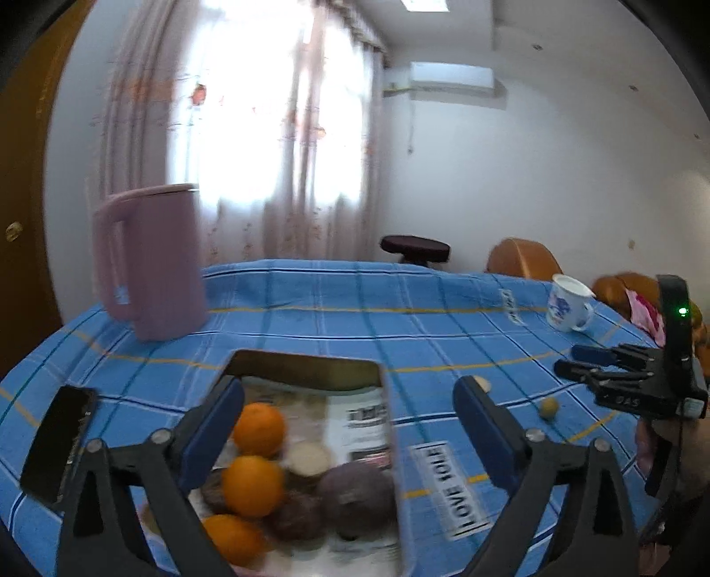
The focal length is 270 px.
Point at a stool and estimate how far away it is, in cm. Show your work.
Position in the image: (420, 251)
Endpoints: (380, 244), (449, 256)
Apparent size = √((449 − 380)² + (256 − 244)²) = 70 px
Real size ≈ 57.4 cm
Distance from the camera = focal length × real size ÷ apparent size = 270 × 57.4 ÷ 70 = 221.4 cm
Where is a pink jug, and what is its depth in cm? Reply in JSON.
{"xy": [159, 249], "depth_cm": 28.9}
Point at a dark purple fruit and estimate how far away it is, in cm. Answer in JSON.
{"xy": [356, 492], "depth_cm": 12.4}
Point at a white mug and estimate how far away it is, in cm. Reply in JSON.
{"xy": [570, 311], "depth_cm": 41.0}
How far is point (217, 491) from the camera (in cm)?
12.9
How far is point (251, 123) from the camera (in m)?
1.01
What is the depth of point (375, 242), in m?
2.62
